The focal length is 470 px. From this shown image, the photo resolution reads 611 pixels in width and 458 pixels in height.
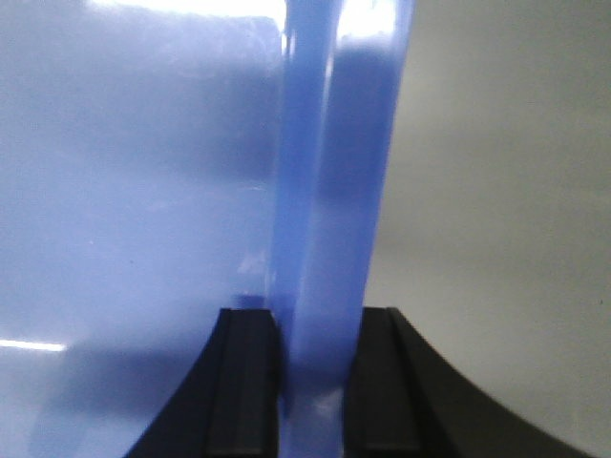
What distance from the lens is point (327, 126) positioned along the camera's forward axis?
86 millimetres

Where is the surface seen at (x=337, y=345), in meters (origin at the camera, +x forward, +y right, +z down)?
(0.093, 0.006, 0.026)

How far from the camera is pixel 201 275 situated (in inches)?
5.78

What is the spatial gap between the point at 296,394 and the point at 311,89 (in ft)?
0.206

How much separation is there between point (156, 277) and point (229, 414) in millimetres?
81

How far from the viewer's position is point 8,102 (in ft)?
0.437

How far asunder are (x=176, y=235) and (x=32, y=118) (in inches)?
2.01

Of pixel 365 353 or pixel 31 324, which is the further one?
pixel 31 324

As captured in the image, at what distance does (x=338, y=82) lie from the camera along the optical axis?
0.268ft

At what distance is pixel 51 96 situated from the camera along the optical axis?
5.20 inches

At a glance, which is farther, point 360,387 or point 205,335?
point 205,335

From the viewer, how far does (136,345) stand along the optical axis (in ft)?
0.498

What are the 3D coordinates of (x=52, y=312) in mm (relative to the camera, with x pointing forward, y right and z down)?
(149, -79, 31)

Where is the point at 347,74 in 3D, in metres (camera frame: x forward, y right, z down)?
(0.080, 0.007, -0.023)

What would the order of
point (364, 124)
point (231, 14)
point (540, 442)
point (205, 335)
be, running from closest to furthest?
point (540, 442), point (364, 124), point (231, 14), point (205, 335)

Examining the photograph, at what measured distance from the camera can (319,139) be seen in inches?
3.45

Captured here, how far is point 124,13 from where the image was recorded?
0.126m

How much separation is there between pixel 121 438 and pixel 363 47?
0.157 meters

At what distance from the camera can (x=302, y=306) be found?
0.304 ft

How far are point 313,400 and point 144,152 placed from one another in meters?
0.084

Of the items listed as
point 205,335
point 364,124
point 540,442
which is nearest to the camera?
point 540,442

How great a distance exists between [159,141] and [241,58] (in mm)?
33

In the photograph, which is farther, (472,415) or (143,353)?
(143,353)
